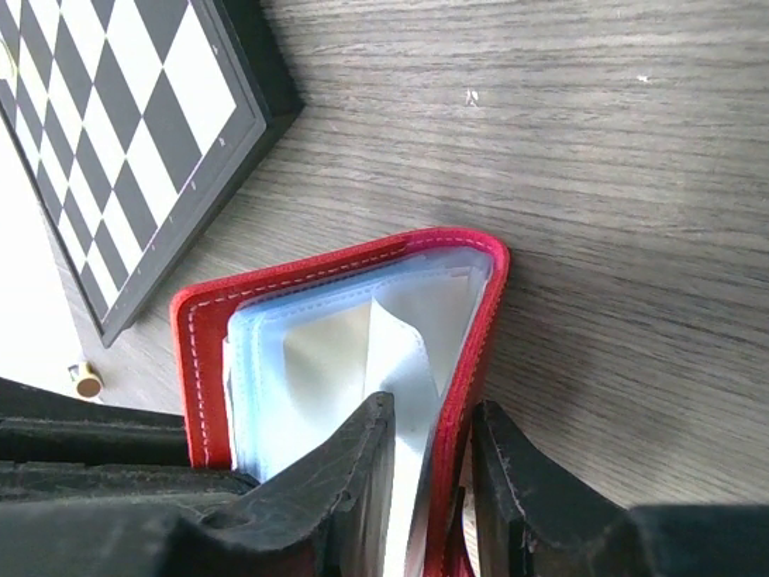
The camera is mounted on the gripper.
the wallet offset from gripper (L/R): left by 2.4cm
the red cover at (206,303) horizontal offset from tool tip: left by 4.6cm
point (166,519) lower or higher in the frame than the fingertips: lower
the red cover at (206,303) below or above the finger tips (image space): above
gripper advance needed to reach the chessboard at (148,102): 13.9cm
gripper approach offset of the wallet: 0.8cm
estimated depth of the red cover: 12.6cm
